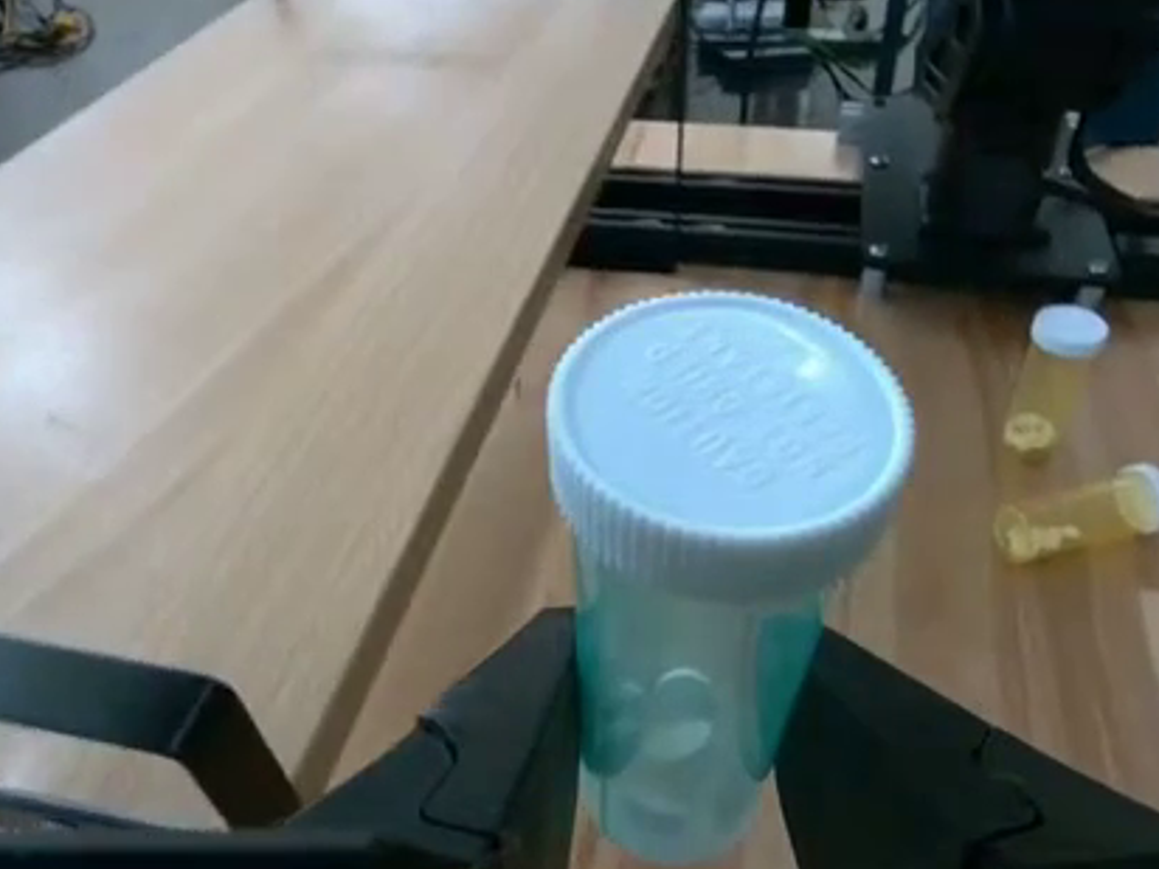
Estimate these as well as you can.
The width across the white cap at <727, 406> works out to 27 mm.
Between the yellow bottle at <1121, 507> and the white cap at <727, 406>, the one that comes first in depth is the white cap.
